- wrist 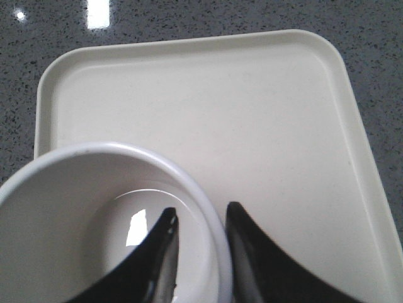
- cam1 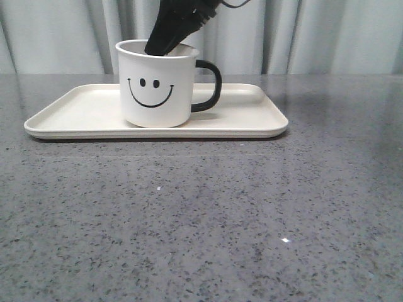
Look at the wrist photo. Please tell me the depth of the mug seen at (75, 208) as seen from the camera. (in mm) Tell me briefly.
Somewhere near 155 mm.

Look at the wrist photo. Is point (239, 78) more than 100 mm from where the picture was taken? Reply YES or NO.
YES

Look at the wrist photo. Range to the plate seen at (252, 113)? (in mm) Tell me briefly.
Around 228 mm.

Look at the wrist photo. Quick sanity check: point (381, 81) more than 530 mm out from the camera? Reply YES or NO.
NO

